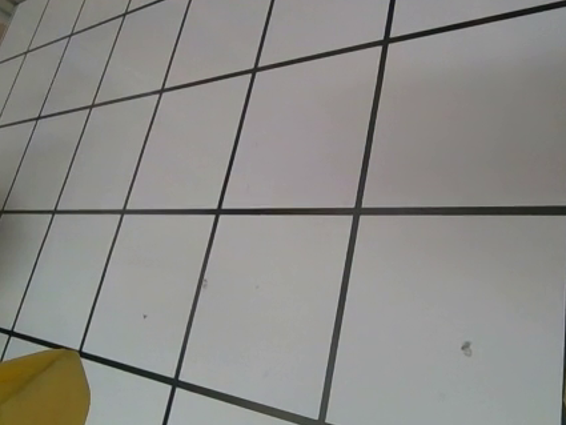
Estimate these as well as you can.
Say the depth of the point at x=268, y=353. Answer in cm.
26.8 centimeters
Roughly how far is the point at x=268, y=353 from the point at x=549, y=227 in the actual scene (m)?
0.145 meters
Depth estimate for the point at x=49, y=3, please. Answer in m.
0.646 meters
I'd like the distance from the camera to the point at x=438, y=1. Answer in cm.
27.3 centimeters
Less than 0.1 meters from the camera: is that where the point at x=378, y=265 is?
no
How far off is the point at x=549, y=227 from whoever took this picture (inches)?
8.0 inches
